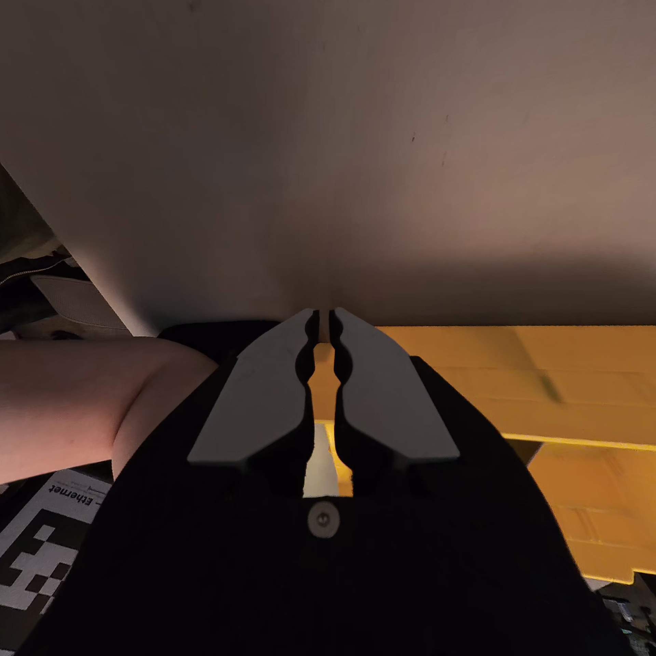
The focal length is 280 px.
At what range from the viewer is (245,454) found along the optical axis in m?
0.065

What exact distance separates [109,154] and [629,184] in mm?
308

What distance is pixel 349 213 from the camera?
0.591ft

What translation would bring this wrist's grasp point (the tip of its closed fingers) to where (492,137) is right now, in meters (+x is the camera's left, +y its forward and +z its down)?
(-0.087, -0.002, -0.092)

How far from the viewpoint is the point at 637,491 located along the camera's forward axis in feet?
0.800

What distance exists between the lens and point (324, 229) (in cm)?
19.0

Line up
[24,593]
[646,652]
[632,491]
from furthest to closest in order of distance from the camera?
1. [646,652]
2. [24,593]
3. [632,491]

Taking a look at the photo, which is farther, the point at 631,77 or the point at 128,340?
the point at 128,340

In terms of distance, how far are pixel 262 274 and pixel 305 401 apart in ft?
0.533

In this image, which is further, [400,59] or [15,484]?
[15,484]

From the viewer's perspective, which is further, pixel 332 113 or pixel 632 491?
pixel 632 491

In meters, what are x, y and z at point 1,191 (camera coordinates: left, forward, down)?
(0.309, 0.260, -0.129)

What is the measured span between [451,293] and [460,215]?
2.24 inches

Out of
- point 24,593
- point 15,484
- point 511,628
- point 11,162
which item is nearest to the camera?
point 511,628

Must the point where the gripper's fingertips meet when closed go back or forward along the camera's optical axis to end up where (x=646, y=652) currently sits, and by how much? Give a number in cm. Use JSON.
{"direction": "forward", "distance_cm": 245.8}

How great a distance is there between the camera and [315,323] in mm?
121

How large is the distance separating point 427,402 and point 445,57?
0.517 feet

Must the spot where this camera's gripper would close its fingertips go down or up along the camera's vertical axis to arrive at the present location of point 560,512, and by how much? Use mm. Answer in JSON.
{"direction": "down", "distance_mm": 199}

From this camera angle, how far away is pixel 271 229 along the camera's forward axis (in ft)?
0.643

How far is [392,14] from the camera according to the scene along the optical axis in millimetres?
122

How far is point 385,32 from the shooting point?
4.96 inches

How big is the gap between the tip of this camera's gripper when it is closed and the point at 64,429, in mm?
219

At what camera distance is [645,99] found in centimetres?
12.6

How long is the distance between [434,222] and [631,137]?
9.4 cm

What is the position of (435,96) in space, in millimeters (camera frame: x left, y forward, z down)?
(-54, 137, -115)

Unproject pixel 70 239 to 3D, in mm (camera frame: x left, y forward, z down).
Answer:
(214, 229, -74)

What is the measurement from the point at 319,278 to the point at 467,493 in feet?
0.581
